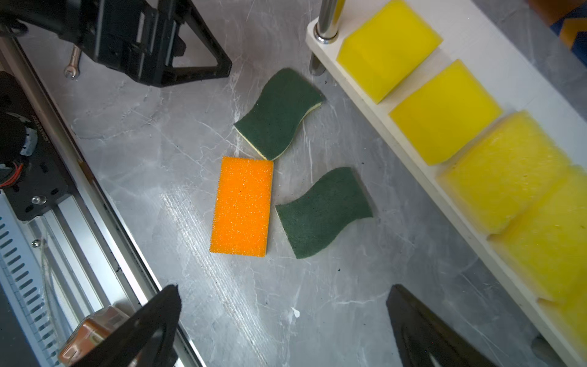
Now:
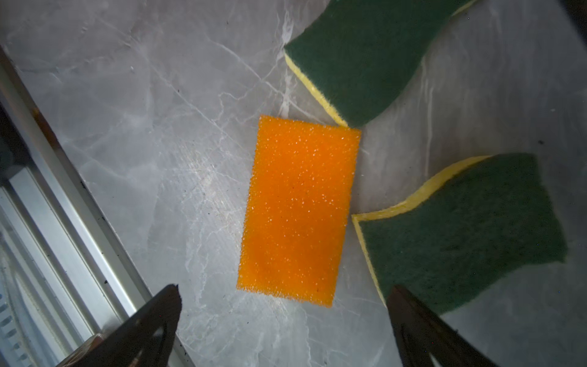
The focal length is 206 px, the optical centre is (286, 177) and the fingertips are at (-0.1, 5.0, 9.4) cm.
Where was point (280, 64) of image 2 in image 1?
[234, 131]
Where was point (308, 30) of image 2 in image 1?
[245, 116]
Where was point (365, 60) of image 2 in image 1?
[271, 130]
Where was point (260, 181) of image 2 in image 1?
[222, 189]
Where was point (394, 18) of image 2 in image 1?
[282, 112]
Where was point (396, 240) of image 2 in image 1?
[293, 214]
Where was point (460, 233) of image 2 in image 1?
[323, 207]
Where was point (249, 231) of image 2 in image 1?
[216, 216]
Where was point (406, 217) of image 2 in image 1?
[297, 201]
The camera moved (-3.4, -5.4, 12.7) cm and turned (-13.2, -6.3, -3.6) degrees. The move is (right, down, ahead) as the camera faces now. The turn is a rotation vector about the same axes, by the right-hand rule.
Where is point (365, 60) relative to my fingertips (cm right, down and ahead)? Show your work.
Match in image 1: (271, 130)
Lens distortion: small
Corrected for the turn = (271, 130) rotated by (13.2, 6.3, 3.6) degrees = (298, 76)
Parallax in x = 298 - 365 = -67 px
Pixels from centre = 298 - 286 = 12 px
Depth = (focal length × move right - pixels from centre × move ahead) / parallax = (206 × (-3.4) - 12 × 12.7) / (-67) = (-700.4 - 152.4) / (-67) = -852.8 / (-67) = 12.7 cm
Right of the camera ≈ 4.9 cm
Down from the camera ≈ -6.8 cm
Offset = (right, down, depth) - fingertips = (4.9, -6.8, 12.7) - (-0.1, 5.0, 9.4) = (5.0, -11.8, 3.3) cm
Between the fingers? no
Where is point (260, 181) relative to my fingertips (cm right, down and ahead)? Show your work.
Match in image 1: (222, 189)
Lens distortion: small
Corrected for the turn = (222, 189) rotated by (13.2, 6.3, 3.6) degrees = (246, 138)
Parallax in y = 138 - 181 = -43 px
Pixels from centre = 138 - 177 = -39 px
Depth = (focal length × move down - pixels from centre × move ahead) / parallax = (206 × (-5.4) - (-39) × 12.7) / (-43) = (-1112.4 - (-495.3)) / (-43) = -617.1 / (-43) = 14.4 cm
Right of the camera = (x - centre x) × depth / focal length = (260 - 286) × 14.4 / 206 = -1.8 cm
Down from the camera = (y - centre y) × depth / focal length = (181 - 177) × 14.4 / 206 = 0.3 cm
Offset = (right, down, depth) - fingertips = (-1.8, 0.3, 14.4) - (-0.1, 5.0, 9.4) = (-1.7, -4.7, 5.0) cm
Between the fingers? no
